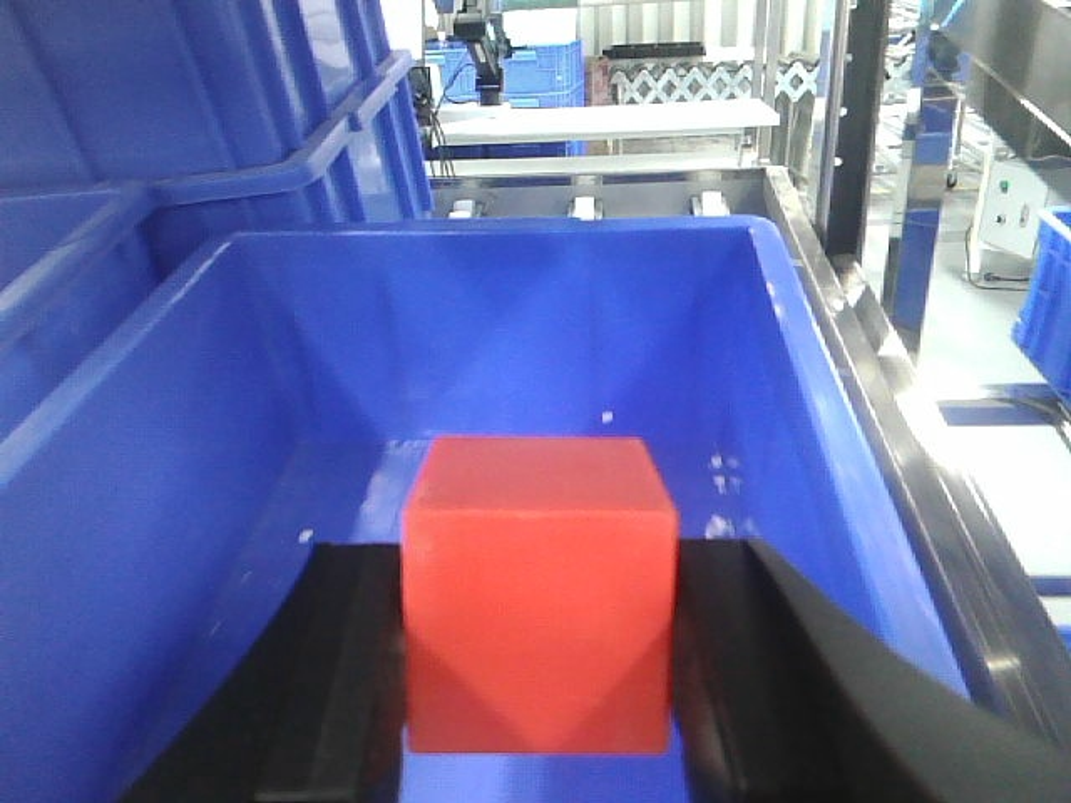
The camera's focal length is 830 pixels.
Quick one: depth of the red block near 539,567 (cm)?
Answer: 10.5cm.
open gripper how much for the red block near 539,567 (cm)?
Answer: 3.5cm.
